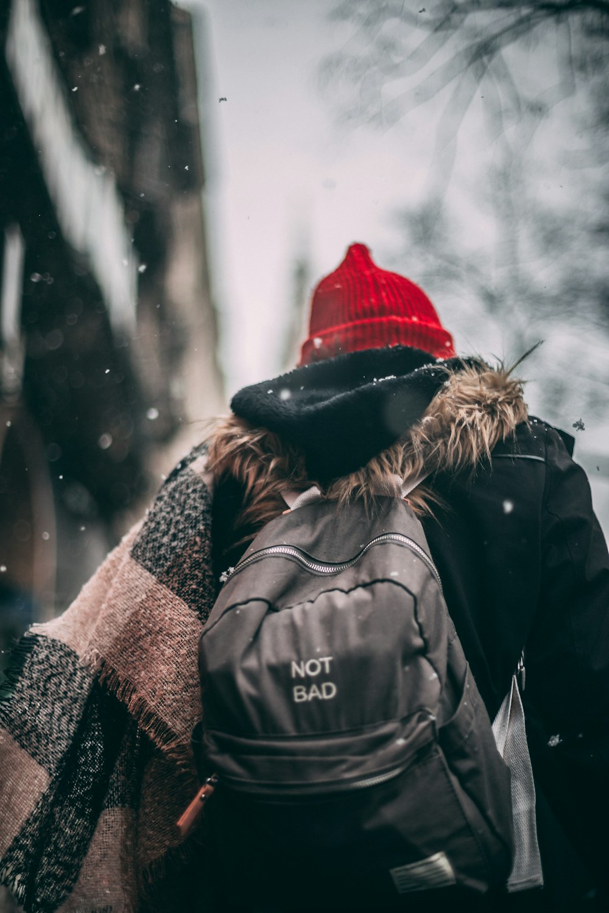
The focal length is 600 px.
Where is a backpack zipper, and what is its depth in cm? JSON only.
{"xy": [340, 565], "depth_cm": 65.5}
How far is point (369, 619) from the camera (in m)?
0.580
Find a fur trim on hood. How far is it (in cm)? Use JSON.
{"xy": [413, 454], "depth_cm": 72.7}
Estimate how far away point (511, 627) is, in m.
0.706
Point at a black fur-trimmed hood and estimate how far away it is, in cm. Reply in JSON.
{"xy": [371, 403], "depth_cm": 70.5}
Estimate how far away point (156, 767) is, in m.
0.785
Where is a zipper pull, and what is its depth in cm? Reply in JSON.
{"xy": [197, 805], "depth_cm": 60.9}
